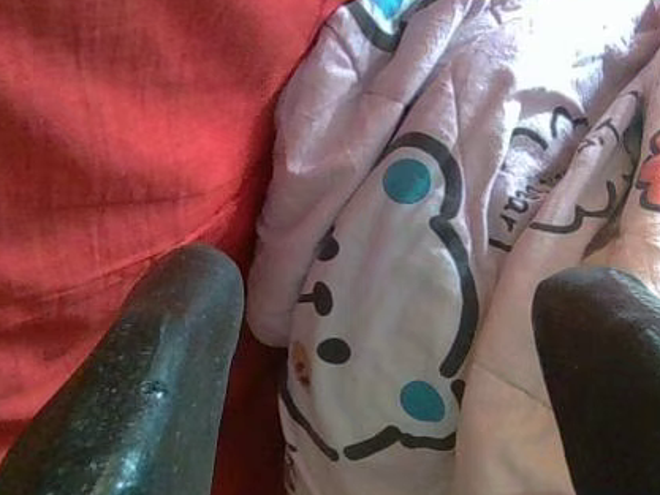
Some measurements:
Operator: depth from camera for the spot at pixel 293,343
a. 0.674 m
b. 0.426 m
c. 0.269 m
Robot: b
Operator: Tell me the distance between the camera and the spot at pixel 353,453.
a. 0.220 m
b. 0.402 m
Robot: b
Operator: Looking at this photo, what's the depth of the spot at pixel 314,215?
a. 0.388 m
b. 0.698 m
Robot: a
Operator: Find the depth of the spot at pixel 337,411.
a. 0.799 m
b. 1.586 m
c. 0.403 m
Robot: c
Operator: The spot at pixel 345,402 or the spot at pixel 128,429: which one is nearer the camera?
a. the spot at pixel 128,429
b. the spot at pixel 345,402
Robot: a
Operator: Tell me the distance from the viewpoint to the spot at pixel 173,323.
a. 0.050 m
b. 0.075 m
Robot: b
